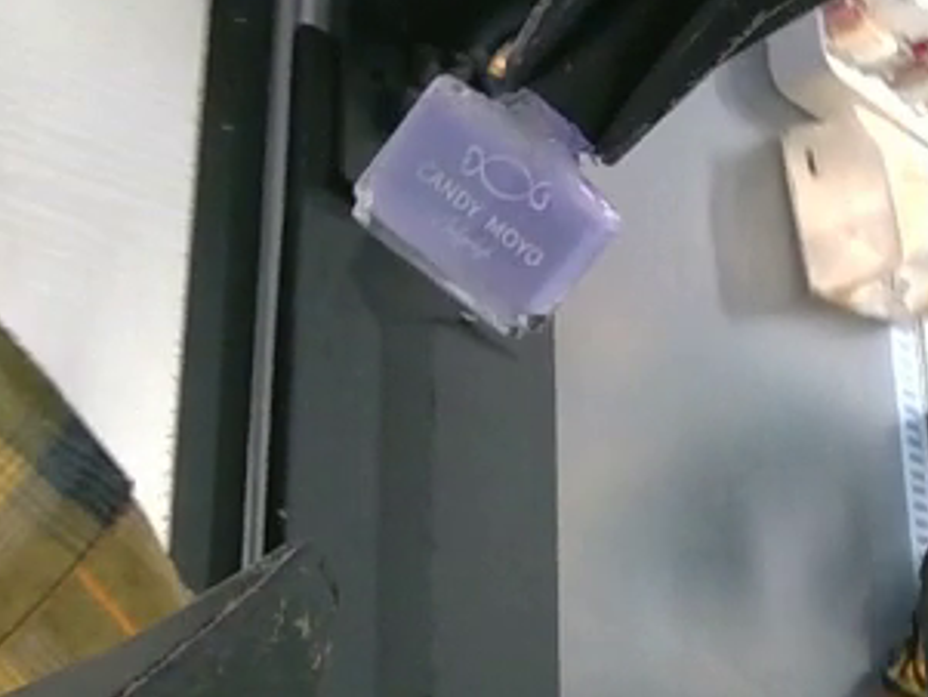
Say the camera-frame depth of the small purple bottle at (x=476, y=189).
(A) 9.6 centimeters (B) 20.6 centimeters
(B) 20.6 centimeters
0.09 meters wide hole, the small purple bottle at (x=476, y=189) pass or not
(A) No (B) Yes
(B) Yes
